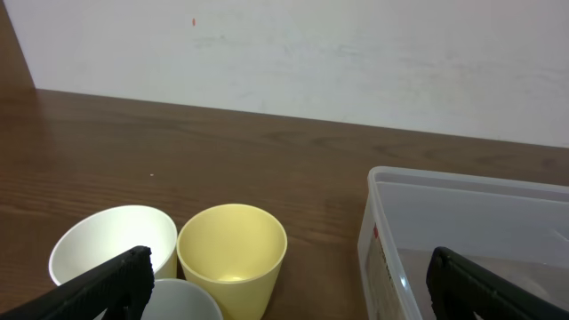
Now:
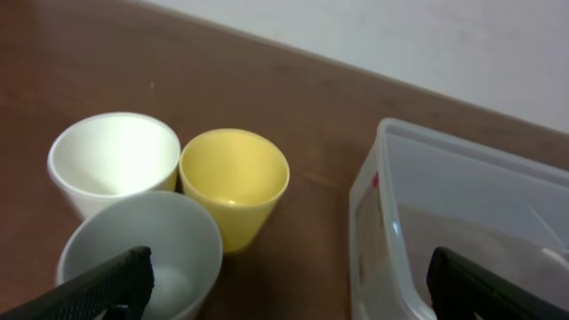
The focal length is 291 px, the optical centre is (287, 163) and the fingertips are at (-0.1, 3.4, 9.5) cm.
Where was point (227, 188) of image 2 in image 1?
[227, 265]
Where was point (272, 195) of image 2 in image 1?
[273, 264]
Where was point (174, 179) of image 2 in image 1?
[174, 264]
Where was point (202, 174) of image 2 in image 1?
[200, 255]
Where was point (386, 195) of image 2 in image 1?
[387, 245]
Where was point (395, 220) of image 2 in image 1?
[400, 268]
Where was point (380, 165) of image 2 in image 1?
[376, 215]
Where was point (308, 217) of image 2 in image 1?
[318, 280]
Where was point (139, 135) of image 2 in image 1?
[135, 225]
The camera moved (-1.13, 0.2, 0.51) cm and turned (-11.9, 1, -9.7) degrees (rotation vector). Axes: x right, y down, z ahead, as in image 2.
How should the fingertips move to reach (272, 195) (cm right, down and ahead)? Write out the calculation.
Match in image 1: (273, 264)
Lens distortion: small
With the camera's turn undone = (273, 264) rotated by (11.9, -1, 9.7) degrees = (258, 196)
Shift in x = 258 − 272 = -14 px
Pixels from centre = 258 − 287 = -29 px
Depth = (focal length × move right − pixels from centre × move ahead) / shift = (291 × (-1.13) − (-29) × 0.51) / (-14) = (-328.83 − (-14.79)) / (-14) = -314.04 / (-14) = 22.4 cm
Right of the camera = (x − centre x) × depth / focal length = (272 − 287) × 22.4 / 291 = -1.2 cm
Down from the camera = (y − centre y) × depth / focal length = (195 − 163) × 22.4 / 291 = 2.5 cm
Offset = (right, down, depth) − fingertips = (-1.2, 2.5, 22.4) − (-0.1, 3.4, 9.5) = (-1.1, -0.9, 12.9) cm
If I closed now, would that point be between the fingertips? no
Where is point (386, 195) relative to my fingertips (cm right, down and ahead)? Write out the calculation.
Match in image 1: (387, 245)
Lens distortion: small
With the camera's turn undone = (387, 245) rotated by (11.9, -1, 9.7) degrees = (368, 197)
Shift in x = 368 − 386 = -18 px
Pixels from centre = 368 − 287 = 81 px
Depth = (focal length × move right − pixels from centre × move ahead) / shift = (291 × (-1.13) − 81 × 0.51) / (-18) = (-328.83 − 41.31) / (-18) = -370.14 / (-18) = 20.6 cm
Right of the camera = (x − centre x) × depth / focal length = (386 − 287) × 20.6 / 291 = 7.0 cm
Down from the camera = (y − centre y) × depth / focal length = (195 − 163) × 20.6 / 291 = 2.3 cm
Offset = (right, down, depth) − fingertips = (7.0, 2.3, 20.6) − (-0.1, 3.4, 9.5) = (7.1, -1.1, 11.1) cm
If I closed now, would that point be between the fingertips? no
